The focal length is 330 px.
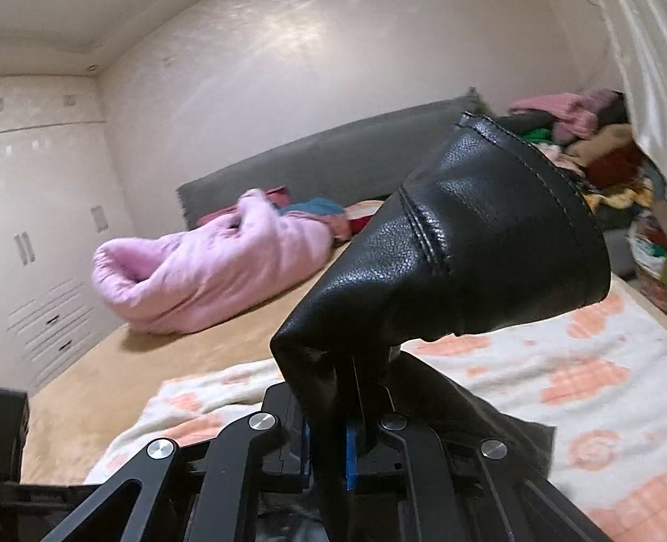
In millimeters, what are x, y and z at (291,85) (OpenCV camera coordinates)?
(-287, -1303, 2022)

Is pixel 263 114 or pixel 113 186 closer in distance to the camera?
pixel 263 114

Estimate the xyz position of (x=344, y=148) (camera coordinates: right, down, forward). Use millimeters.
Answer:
(73, -763, 1941)

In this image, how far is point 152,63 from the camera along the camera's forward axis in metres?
2.120

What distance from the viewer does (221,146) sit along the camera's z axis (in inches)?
88.94

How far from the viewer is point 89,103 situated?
7.047ft

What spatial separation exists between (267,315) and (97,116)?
2.899 meters

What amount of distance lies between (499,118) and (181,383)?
1759 mm

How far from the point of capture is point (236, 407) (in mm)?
549

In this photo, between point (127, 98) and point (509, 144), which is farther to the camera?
point (127, 98)

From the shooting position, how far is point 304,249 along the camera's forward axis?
1.251 m

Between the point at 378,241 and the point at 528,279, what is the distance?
3.9 cm

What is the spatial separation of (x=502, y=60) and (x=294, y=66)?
56.88 inches

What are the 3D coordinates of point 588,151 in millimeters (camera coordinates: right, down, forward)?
(1185, -558, 1095)

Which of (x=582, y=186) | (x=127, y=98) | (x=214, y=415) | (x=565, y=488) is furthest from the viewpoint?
(x=127, y=98)

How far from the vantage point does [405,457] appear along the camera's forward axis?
0.207 ft

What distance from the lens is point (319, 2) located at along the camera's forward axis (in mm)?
1771

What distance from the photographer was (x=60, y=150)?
1.857 metres

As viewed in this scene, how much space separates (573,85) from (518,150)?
8.263 ft

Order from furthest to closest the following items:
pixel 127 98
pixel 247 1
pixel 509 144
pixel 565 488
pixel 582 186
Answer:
1. pixel 127 98
2. pixel 247 1
3. pixel 582 186
4. pixel 565 488
5. pixel 509 144

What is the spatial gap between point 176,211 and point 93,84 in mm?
1737

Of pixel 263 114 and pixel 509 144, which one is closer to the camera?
pixel 509 144

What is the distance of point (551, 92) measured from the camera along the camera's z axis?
5.284 ft
